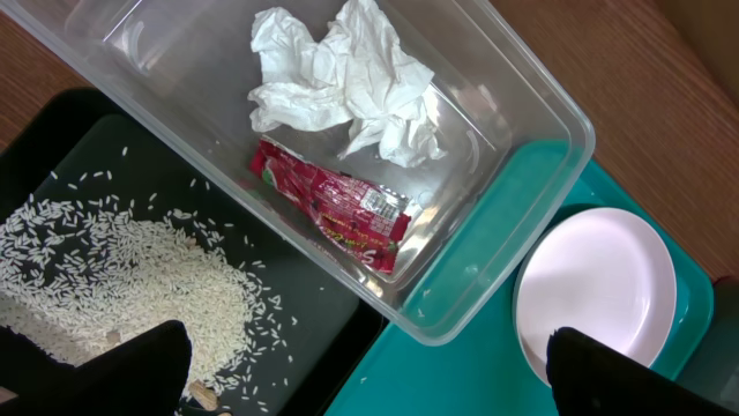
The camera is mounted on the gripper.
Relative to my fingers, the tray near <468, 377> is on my right.
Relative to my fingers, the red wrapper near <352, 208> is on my left.
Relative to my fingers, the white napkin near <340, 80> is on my left.
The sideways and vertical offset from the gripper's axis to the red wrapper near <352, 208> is 15 mm left and 61 mm down.
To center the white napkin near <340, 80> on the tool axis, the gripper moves 22 mm left and 38 mm up.
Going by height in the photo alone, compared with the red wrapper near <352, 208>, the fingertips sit lower.
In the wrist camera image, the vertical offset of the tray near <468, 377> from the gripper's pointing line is 227 mm down.
